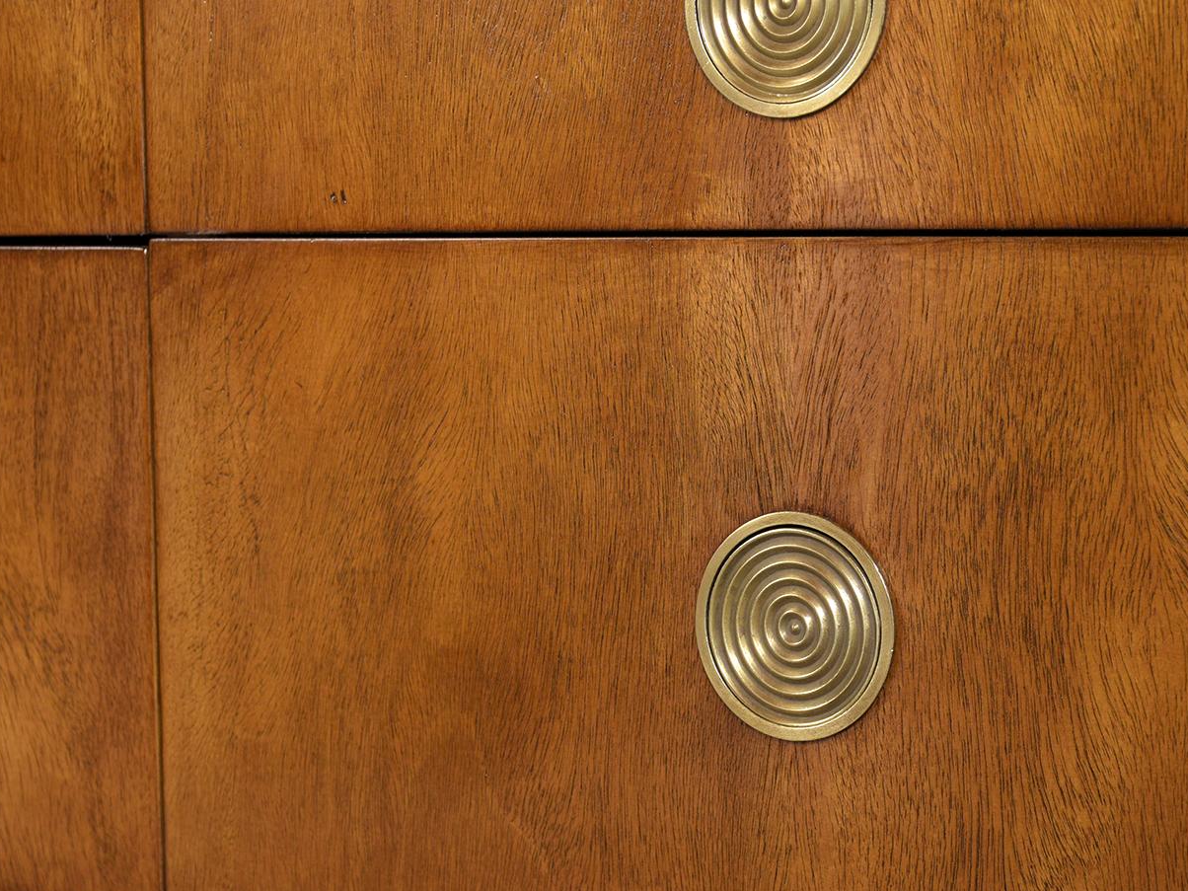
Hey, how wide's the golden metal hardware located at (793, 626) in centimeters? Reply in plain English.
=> The golden metal hardware located at (793, 626): about 6 centimetres.
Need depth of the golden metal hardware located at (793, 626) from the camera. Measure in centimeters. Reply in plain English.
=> Approximately 43 centimetres.
